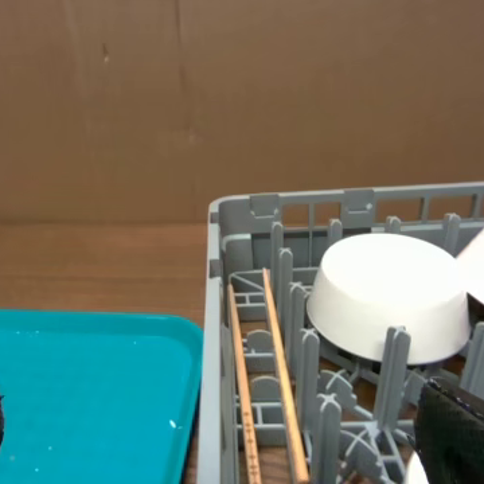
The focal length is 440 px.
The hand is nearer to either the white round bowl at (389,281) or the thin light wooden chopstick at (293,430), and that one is the thin light wooden chopstick.
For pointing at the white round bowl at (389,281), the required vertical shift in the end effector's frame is down.
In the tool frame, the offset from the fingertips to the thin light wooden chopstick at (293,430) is 5.1 cm right, 14.1 cm down and 11.8 cm forward.
